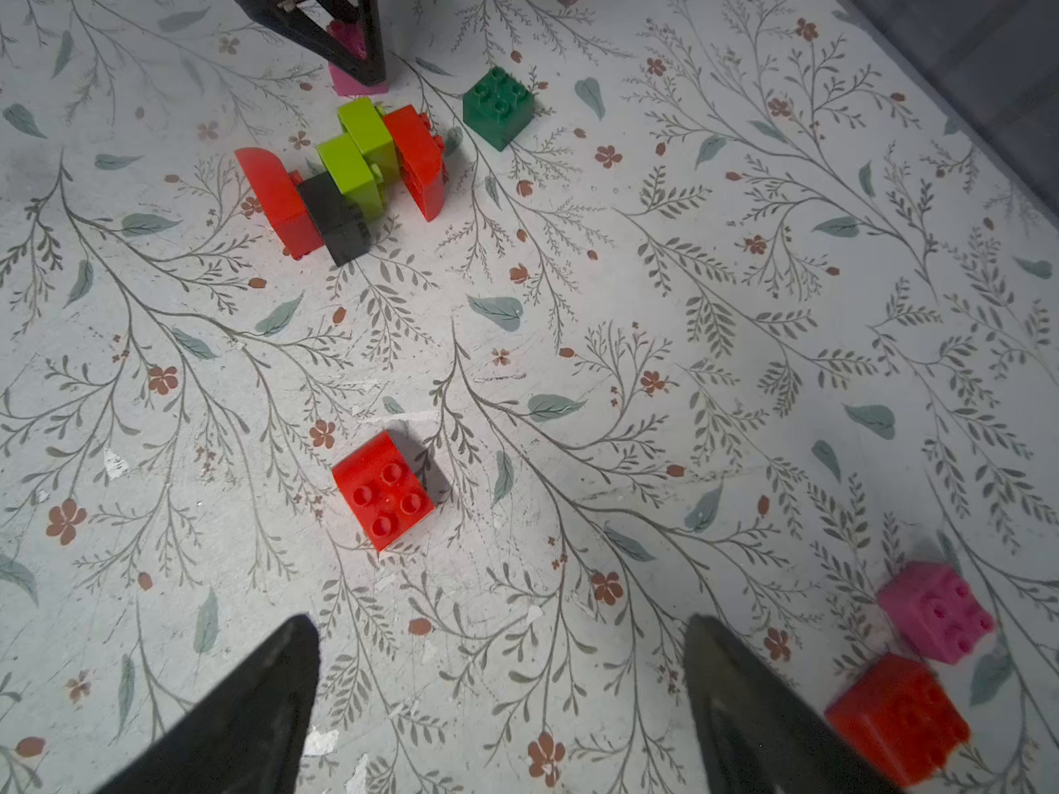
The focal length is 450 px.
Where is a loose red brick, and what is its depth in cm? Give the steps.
Pixel: (383, 491)
Endpoints: (356, 450), (407, 530)
Span in the image = sqrt((407 - 356)**2 + (530 - 450)**2) = 95 px
True span ~ 4.4 cm
Depth = focal length * true span / span in the image = 450 * 4.4 / 95 = 20.8 cm
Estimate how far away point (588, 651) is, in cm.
21.9
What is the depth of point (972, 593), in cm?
24.1
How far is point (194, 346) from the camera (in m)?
0.24
